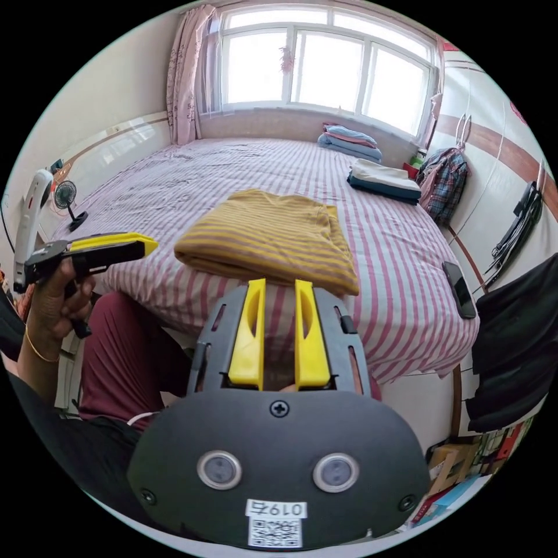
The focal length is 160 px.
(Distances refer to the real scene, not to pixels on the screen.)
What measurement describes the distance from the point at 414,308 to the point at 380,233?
1.003ft

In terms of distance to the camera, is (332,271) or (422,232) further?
(422,232)

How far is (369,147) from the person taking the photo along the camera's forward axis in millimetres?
1310

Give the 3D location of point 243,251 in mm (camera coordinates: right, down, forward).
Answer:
(-76, -63, 322)

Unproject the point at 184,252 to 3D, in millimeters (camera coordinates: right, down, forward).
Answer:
(-224, -70, 335)

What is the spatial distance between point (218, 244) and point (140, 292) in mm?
347

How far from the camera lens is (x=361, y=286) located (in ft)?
1.244

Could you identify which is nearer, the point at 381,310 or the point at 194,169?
the point at 381,310

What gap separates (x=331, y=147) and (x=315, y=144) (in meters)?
0.313

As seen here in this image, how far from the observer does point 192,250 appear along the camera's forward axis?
328 mm

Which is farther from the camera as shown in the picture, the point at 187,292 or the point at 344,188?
the point at 344,188

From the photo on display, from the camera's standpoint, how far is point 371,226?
54.6 centimetres

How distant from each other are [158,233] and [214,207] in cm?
24.1

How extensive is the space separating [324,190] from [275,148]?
3.616 feet

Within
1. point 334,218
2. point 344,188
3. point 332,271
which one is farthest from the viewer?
point 344,188

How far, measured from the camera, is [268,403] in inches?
1.84

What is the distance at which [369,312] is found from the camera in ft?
1.141

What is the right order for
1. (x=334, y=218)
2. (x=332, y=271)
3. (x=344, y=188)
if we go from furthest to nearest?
(x=344, y=188), (x=334, y=218), (x=332, y=271)

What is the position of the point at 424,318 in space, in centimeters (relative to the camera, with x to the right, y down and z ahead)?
(39.7, 9.8, 34.0)

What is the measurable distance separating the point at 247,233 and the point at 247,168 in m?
0.858

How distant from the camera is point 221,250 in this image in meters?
0.323

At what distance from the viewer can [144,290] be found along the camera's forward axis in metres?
0.397

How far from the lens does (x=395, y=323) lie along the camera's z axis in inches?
13.36
